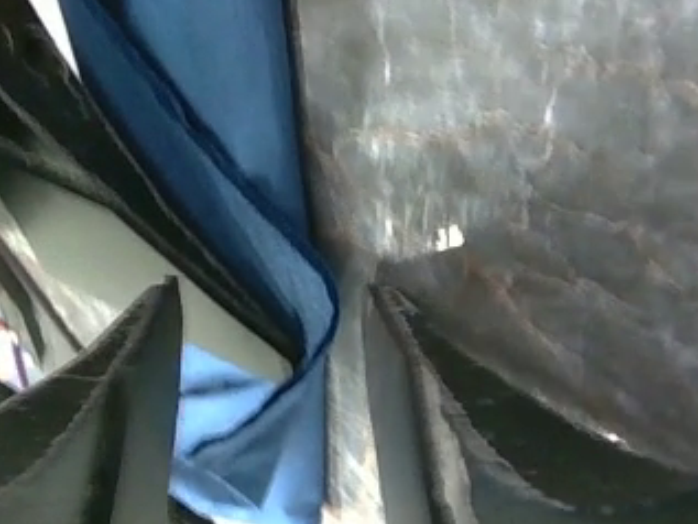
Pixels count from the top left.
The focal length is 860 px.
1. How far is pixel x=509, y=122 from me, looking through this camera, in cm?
10.4 cm.
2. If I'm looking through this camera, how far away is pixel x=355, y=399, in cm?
18.4 cm.
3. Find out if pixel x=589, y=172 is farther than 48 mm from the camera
Yes.
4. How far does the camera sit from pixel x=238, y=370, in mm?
191 mm.
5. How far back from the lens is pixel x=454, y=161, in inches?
4.6 in.
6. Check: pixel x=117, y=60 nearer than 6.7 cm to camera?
No.
